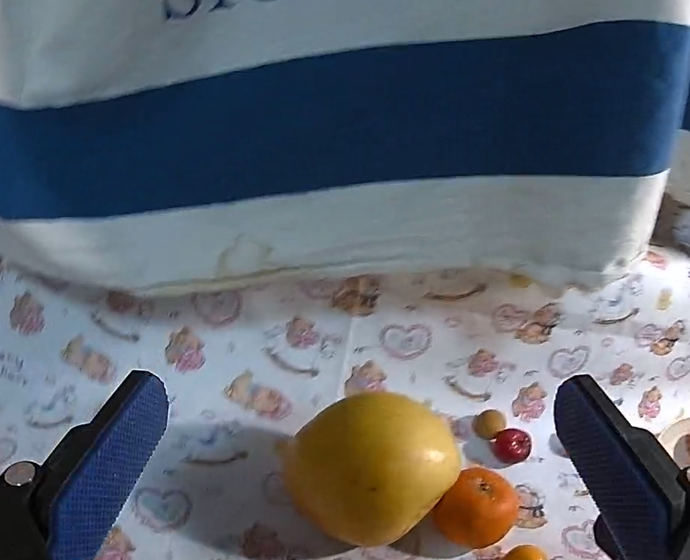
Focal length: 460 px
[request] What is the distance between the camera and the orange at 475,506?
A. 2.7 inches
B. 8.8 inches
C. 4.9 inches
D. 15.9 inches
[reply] B. 8.8 inches
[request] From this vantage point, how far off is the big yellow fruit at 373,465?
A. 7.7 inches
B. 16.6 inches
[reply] A. 7.7 inches
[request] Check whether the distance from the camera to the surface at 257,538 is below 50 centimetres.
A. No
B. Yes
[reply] B. Yes
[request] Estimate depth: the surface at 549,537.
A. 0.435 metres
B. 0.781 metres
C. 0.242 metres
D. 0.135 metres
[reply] C. 0.242 metres
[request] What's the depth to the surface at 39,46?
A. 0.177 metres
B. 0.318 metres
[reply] A. 0.177 metres
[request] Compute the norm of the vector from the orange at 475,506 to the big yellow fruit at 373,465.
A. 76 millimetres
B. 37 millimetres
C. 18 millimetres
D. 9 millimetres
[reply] A. 76 millimetres
